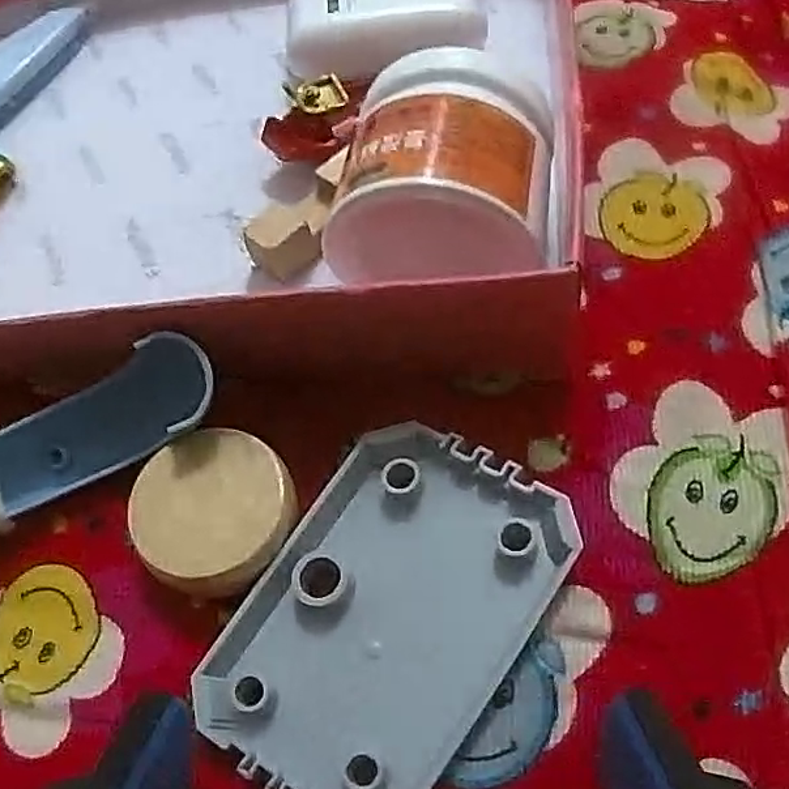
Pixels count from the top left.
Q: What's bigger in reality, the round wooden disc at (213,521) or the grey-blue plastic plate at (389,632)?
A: grey-blue plastic plate
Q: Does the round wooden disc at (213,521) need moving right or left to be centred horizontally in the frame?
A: right
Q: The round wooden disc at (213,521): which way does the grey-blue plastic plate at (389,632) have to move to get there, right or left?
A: left
